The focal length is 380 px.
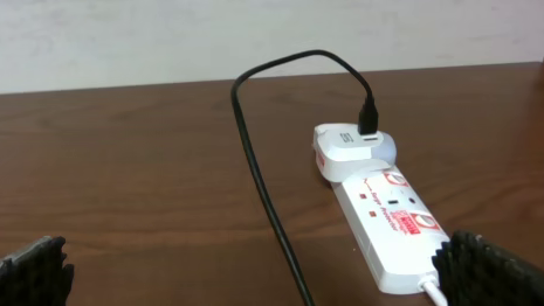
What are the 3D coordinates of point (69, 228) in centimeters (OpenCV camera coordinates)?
(-18.3, 6.8, 33.2)

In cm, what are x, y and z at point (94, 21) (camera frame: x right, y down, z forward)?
(-26.3, -19.4, 53.2)

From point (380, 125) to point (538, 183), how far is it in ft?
0.57

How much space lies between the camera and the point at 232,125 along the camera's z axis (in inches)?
19.19

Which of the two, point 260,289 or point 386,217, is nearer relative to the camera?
point 260,289

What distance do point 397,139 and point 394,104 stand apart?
0.311 ft

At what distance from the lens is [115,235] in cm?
32.6

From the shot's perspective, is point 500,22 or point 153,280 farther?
point 500,22

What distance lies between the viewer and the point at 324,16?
0.58 metres

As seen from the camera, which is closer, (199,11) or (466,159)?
(466,159)

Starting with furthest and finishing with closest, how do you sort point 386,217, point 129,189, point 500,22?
point 500,22 → point 129,189 → point 386,217

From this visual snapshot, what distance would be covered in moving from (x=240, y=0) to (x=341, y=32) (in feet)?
0.55

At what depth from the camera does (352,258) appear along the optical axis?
1.018 ft

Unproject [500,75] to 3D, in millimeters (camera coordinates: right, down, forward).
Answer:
(366, -126, 629)

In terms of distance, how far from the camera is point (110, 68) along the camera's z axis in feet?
1.89

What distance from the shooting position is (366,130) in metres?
0.38

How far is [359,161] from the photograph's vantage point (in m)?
0.36

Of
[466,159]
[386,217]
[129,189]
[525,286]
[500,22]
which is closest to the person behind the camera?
[525,286]

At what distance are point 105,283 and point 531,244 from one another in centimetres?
34.4

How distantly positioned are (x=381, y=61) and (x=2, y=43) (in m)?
0.59

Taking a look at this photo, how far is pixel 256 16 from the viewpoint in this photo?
0.57 m

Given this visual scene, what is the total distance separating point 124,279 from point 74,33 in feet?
1.36

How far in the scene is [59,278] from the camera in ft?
0.28
